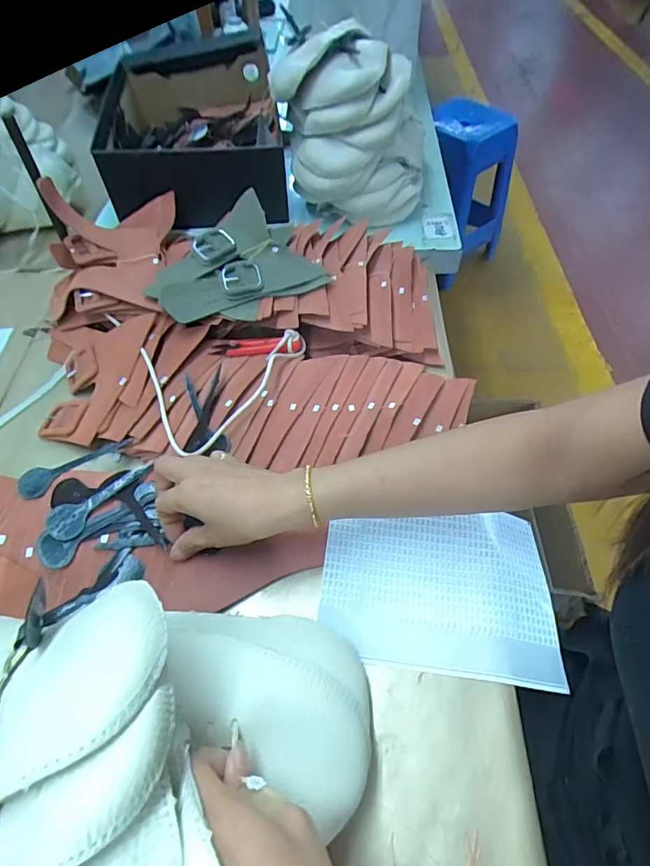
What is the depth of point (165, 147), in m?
0.651
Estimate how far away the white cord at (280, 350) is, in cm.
50.4
